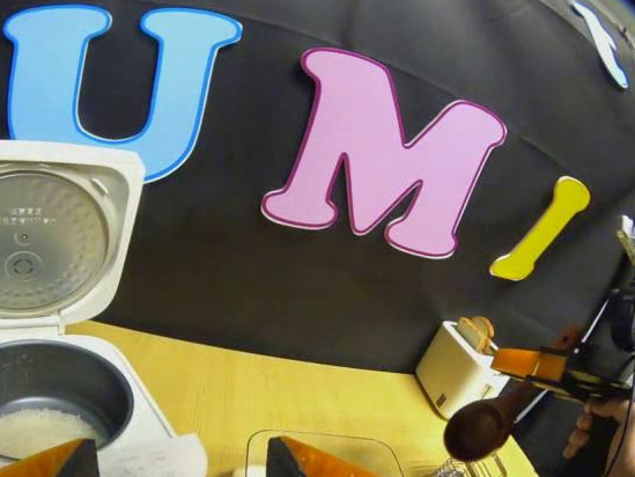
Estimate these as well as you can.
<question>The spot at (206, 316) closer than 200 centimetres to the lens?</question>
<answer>yes</answer>
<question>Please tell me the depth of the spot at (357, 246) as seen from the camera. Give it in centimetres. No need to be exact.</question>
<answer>60 centimetres</answer>
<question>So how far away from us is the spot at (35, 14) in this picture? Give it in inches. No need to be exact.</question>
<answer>12 inches</answer>
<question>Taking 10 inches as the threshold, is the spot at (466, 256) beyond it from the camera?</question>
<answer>yes</answer>
